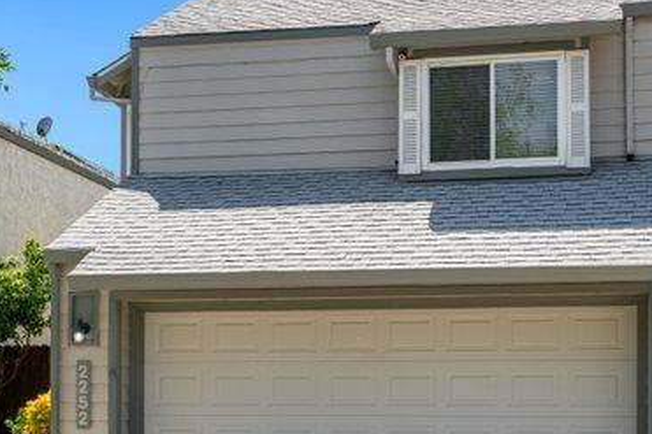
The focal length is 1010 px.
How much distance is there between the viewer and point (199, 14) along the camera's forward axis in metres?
12.9

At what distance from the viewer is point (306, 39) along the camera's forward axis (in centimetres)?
1159

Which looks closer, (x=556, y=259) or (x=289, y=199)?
(x=556, y=259)

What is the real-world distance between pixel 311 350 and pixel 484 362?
1.69 m

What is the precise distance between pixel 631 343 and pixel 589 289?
646 mm

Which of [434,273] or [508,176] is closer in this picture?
[434,273]

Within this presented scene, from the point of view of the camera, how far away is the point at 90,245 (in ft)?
32.5

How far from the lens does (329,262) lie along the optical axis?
29.4 feet

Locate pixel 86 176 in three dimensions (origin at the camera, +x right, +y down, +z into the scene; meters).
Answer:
(-4.54, -0.74, 19.70)

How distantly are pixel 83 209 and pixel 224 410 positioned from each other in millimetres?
10487

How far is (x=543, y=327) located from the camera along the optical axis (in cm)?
936

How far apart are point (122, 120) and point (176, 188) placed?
80.0 inches

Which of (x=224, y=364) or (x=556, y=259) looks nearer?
(x=556, y=259)

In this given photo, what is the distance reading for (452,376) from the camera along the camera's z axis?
9467 millimetres

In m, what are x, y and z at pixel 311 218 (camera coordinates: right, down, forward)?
(-0.14, 0.02, 10.06)

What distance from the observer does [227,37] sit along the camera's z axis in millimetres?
11785

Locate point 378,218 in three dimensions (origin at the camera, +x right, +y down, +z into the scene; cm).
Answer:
(52, 2, 986)

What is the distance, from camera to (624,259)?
8.30m

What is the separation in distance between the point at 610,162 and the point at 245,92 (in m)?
4.14

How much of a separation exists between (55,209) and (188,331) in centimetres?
906

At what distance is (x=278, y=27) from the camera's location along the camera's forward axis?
1177 centimetres
